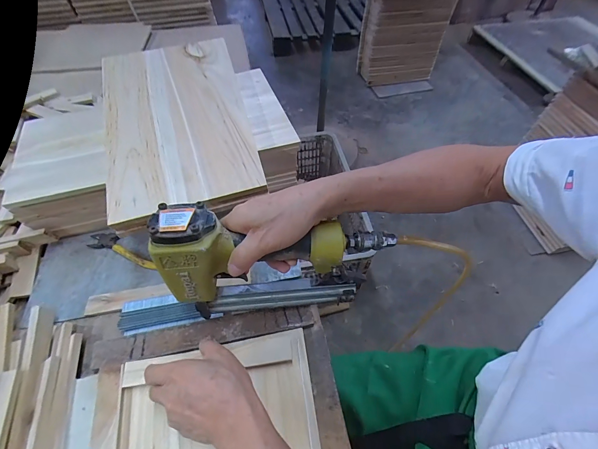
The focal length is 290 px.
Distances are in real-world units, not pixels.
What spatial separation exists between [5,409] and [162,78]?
50.7cm

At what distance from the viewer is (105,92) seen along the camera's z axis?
0.512 meters

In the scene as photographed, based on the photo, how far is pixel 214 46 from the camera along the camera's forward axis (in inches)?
22.84

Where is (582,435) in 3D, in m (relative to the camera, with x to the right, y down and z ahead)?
(0.164, 0.122, 0.168)

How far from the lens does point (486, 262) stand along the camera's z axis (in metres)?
1.200

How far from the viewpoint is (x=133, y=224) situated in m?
0.353

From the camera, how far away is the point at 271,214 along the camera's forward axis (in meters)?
0.275

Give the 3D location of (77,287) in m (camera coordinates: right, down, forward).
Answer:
(-0.331, 0.095, 0.434)

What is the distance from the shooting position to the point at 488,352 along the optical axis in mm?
430

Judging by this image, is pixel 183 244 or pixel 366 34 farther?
pixel 366 34

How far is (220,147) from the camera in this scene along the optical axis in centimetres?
42.0

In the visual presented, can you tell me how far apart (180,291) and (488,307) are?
3.766 feet

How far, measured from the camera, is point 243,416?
10.09 inches

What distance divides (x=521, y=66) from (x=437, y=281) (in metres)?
1.741

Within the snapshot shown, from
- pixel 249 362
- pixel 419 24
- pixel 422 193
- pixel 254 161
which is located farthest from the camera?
pixel 419 24

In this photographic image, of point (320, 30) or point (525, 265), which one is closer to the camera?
point (525, 265)

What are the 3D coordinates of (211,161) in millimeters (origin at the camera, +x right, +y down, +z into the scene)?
(-121, -87, 403)

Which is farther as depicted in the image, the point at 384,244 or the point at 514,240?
the point at 514,240

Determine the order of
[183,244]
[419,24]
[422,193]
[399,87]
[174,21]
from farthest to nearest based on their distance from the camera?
[399,87]
[419,24]
[174,21]
[422,193]
[183,244]

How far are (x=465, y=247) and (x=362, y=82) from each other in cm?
129.0

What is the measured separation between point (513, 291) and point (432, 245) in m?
1.045

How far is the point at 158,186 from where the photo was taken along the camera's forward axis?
14.92 inches

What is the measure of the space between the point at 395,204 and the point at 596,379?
0.199m
